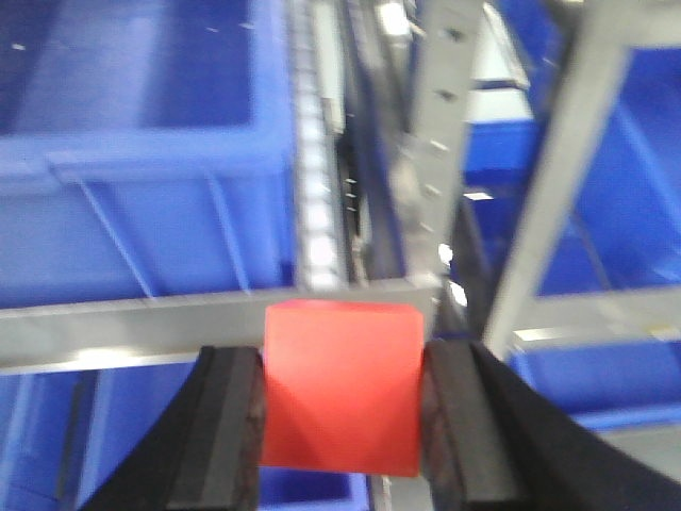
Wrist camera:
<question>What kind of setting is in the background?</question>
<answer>It is a metal storage rack holding blue plastic bins.</answer>
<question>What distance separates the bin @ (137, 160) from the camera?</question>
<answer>27.4 centimeters</answer>
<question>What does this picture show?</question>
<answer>A dark gripper holds a bright red block in front of a metal rack with blue plastic bins.</answer>
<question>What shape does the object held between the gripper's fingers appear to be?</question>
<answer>Roughly square, with rounded corners</answer>
